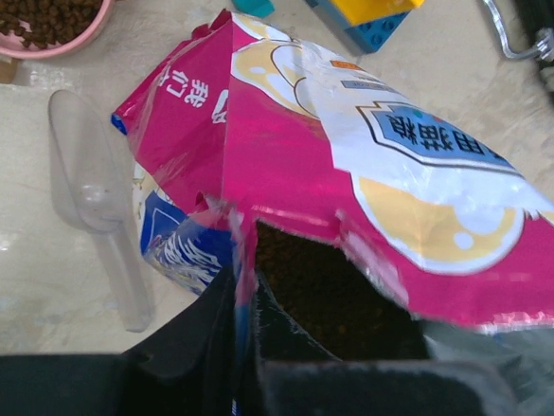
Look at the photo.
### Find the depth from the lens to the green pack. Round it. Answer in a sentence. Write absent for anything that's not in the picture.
absent

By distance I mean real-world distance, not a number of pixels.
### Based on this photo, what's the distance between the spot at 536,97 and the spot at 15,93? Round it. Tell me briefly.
Somewhere around 55cm.

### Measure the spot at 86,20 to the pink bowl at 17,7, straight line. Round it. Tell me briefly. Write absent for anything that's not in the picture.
Roughly 5cm in a straight line.

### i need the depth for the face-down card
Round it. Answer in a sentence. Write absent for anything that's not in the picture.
absent

